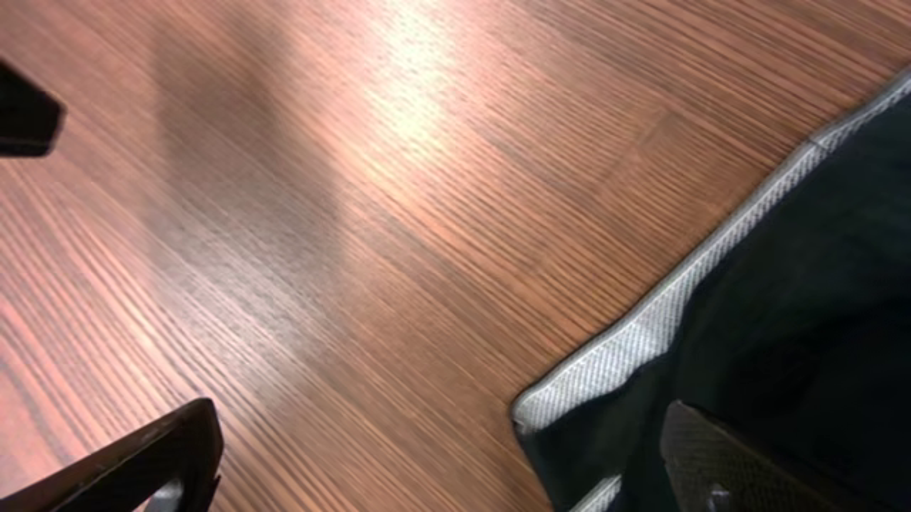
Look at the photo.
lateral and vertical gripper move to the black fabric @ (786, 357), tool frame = Right by 0.125 meters / down by 0.035 meters.
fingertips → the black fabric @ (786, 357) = 0.147 meters.
